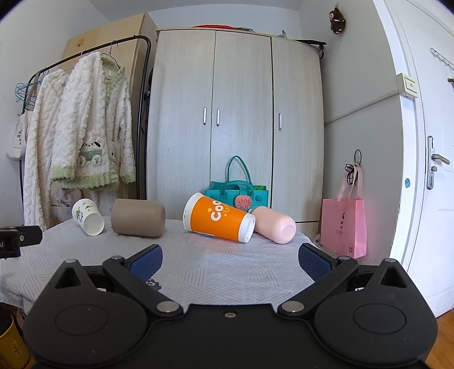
The width across the orange cup @ x=205, y=215 works out to 68 mm.
The overall length of the orange cup @ x=205, y=215 works out to 148 mm.
The white printed paper cup @ x=85, y=213 sits 370 mm from the camera.
